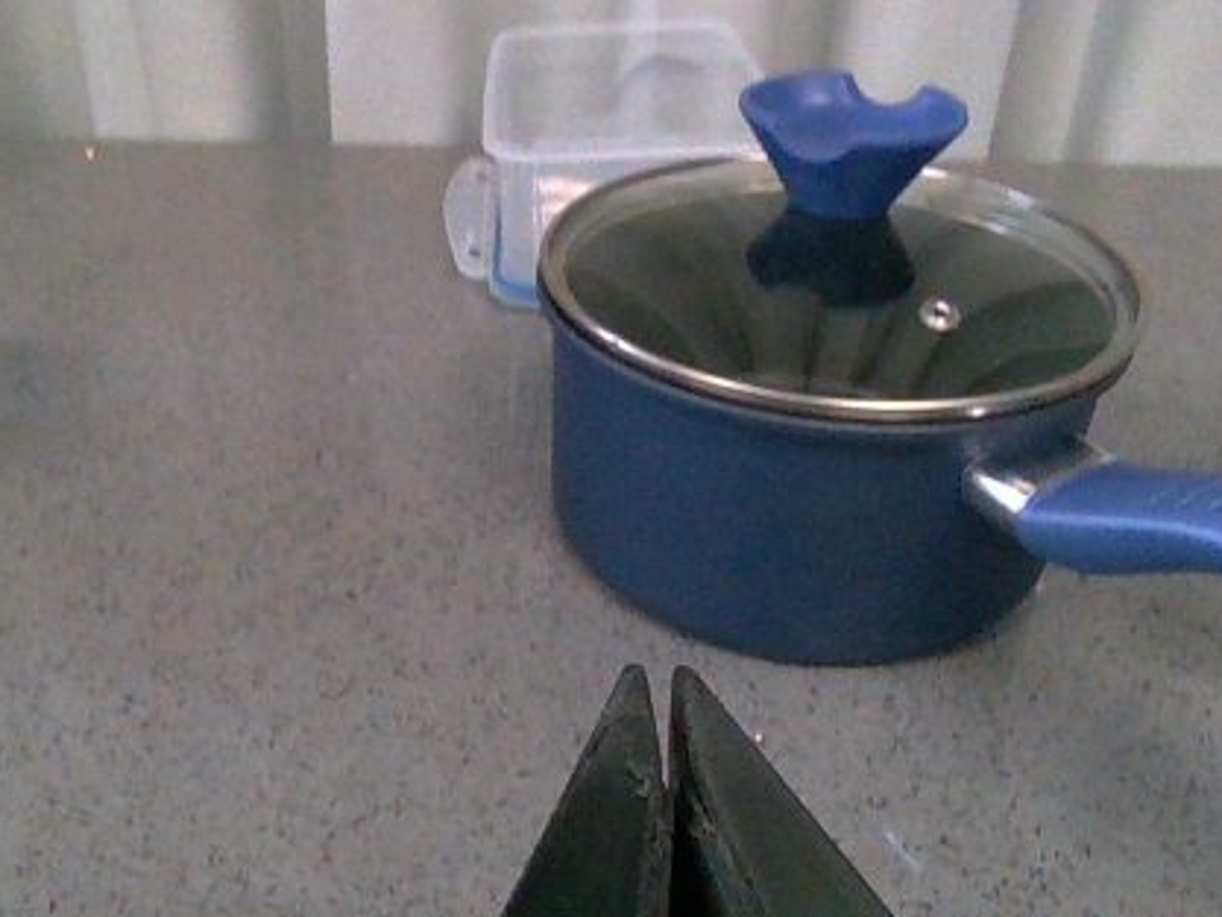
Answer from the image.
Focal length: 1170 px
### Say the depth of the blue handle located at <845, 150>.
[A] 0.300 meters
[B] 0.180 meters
A

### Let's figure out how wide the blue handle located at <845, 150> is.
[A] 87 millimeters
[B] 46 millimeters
B

